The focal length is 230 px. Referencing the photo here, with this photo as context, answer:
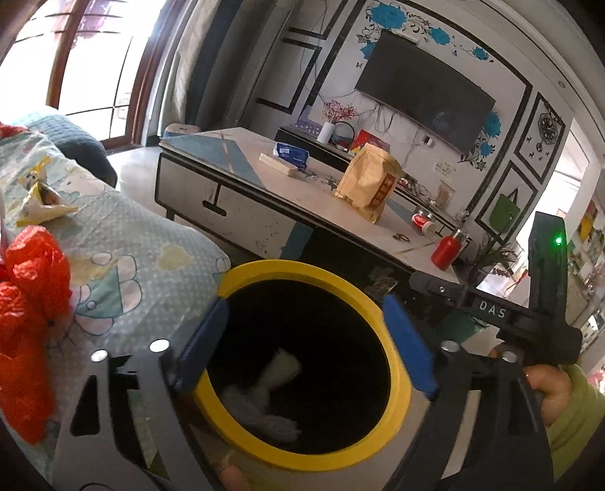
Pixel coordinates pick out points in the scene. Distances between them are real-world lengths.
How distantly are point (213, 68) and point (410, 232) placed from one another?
2052 millimetres

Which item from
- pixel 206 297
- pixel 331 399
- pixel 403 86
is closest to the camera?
pixel 206 297

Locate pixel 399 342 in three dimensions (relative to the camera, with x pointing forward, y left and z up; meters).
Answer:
(0.096, -0.046, -0.048)

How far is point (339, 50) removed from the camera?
1.691 meters

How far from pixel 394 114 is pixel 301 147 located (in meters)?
0.958

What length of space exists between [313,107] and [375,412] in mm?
2370

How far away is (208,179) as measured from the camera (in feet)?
2.407

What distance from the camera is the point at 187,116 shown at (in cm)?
160.6

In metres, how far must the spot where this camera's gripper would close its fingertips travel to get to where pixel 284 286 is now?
0.199

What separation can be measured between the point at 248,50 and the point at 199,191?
1748 millimetres

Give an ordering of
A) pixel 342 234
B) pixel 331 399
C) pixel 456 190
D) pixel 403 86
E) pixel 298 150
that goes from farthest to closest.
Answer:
pixel 456 190
pixel 403 86
pixel 298 150
pixel 342 234
pixel 331 399

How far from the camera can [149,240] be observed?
0.182 meters

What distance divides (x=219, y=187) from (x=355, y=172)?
19.23 inches

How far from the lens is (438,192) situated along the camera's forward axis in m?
1.974

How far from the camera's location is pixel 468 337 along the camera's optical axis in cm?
100.1

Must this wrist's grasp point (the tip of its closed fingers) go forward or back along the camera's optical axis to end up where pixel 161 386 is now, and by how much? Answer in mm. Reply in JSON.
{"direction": "back", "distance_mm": 81}

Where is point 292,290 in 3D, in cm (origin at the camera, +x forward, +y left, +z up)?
(33.4, 1.5, -7.2)

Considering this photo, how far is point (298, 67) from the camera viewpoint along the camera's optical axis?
1.864 m

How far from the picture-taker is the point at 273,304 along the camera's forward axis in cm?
33.2

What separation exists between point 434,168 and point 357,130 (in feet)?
2.743

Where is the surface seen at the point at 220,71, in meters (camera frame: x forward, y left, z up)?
(1.610, 0.749, 1.542)

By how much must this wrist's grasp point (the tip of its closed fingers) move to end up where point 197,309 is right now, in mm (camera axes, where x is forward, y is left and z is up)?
(34, 82, -19)

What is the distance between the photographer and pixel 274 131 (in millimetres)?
2229

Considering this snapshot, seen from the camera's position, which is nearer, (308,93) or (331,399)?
(331,399)

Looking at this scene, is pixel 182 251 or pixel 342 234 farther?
pixel 342 234

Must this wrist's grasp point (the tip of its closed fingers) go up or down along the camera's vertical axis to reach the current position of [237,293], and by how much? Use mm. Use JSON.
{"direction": "down", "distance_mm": 30}

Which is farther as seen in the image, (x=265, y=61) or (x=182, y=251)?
(x=265, y=61)
